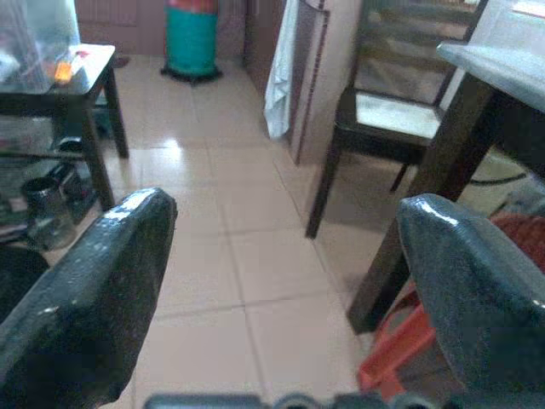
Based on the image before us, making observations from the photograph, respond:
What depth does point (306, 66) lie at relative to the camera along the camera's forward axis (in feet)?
4.349

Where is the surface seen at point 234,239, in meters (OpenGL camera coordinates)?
(-0.129, -0.128, -1.121)

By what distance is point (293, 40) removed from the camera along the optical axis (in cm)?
136.6

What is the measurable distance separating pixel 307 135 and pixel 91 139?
0.810 meters

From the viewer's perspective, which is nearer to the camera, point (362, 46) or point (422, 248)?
point (422, 248)

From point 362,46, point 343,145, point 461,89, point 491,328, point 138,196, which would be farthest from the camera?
point 362,46

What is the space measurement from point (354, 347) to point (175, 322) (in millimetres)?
464

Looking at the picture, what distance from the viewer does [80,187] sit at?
1098 mm

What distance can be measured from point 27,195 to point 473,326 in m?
1.096

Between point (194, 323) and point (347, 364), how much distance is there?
1.300ft

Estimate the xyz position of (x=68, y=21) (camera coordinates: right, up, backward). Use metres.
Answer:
(-0.602, 0.518, -1.004)

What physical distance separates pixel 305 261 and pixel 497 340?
1041 mm

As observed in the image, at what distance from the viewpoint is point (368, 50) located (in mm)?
1173

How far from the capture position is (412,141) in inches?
35.82

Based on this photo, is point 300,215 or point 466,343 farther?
point 300,215

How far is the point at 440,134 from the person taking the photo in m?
0.571

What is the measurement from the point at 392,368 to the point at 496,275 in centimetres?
72.7

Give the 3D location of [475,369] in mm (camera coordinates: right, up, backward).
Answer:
(41, -34, -70)

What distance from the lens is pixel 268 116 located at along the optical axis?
1569 mm

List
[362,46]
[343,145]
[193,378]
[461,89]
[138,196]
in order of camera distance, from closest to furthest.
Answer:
1. [138,196]
2. [461,89]
3. [193,378]
4. [343,145]
5. [362,46]

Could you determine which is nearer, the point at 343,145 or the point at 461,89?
the point at 461,89

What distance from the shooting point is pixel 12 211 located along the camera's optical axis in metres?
1.037

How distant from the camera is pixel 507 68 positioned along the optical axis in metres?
0.451
